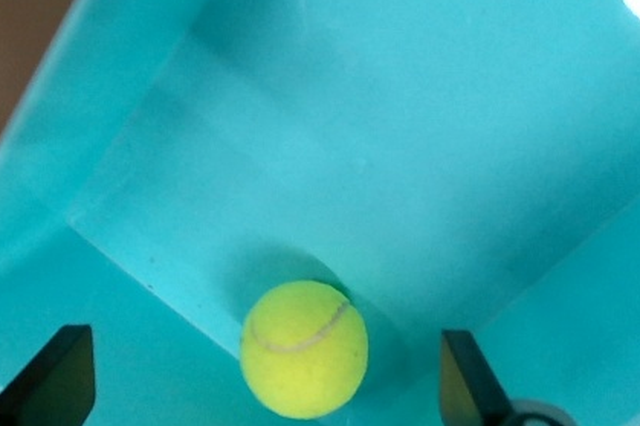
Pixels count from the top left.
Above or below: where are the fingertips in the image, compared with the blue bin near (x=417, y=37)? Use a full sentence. In the image, the fingertips are below the blue bin near (x=417, y=37).
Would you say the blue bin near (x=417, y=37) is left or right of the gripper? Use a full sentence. With the gripper as reference, the blue bin sits to the right.
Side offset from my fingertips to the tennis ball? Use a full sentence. Measured sideways from the fingers, the position of the tennis ball is 0.9 centimetres right.
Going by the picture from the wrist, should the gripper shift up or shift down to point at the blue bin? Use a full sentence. For the fingers to point right at the blue bin, the wrist-cam view says move up.
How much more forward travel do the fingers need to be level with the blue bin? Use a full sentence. Along the tool axis, the blue bin sits beyond the tool tip by 11.9 centimetres.
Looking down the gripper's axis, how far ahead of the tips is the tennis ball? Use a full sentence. The forward offset of the tennis ball from the gripper's fingertips along the tool axis is 10.8 centimetres.
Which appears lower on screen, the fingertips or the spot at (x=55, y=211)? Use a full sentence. The fingertips are lower in the 2D image.
